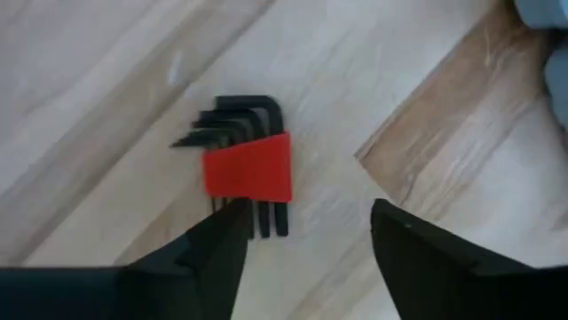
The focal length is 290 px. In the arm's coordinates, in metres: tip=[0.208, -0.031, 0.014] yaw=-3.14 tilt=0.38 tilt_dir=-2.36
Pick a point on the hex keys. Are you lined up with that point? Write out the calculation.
Hex keys: pixel (265, 218)
Spot straight below the gripper: (299, 203)
Offset right in the image ≈ -0.015 m
Offset up in the image ≈ -0.005 m
Image right, in the arm's axes = (cos(yaw), sin(yaw)) = (cos(-3.14), sin(-3.14)) = (-1.000, -0.002)
Image up, in the arm's axes = (-sin(yaw), cos(yaw)) = (0.002, -1.000)
Move = offset right × image right + offset up × image up = -0.015 × (-1.000, -0.002) + (-0.005) × (0.002, -1.000) = (0.015, 0.005) m
New position = tip + move = (0.208, -0.031) + (0.015, 0.005) = (0.223, -0.026) m
Length of the move = √(0.015² + 0.005²) = 0.016 m
Lined up (within 0.02 m)? 0.016 < 0.02, so yes
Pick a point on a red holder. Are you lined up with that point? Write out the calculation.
Red holder: pixel (247, 169)
Spot straight below the gripper: (299, 203)
Offset right in the image ≈ -0.024 m
Offset up in the image ≈ 0.016 m
Image right, in the arm's axes = (cos(yaw), sin(yaw)) = (cos(-3.14), sin(-3.14)) = (-1.000, -0.002)
Image up, in the arm's axes = (-sin(yaw), cos(yaw)) = (0.002, -1.000)
Move = offset right × image right + offset up × image up = -0.024 × (-1.000, -0.002) + 0.016 × (0.002, -1.000) = (0.024, -0.016) m
New position = tip + move = (0.208, -0.031) + (0.024, -0.016) = (0.232, -0.047) m
Length of the move = √(0.024² + (-0.016)²) = 0.029 m
Lined up (within 0.02 m)? 0.029 ≥ 0.02, so no
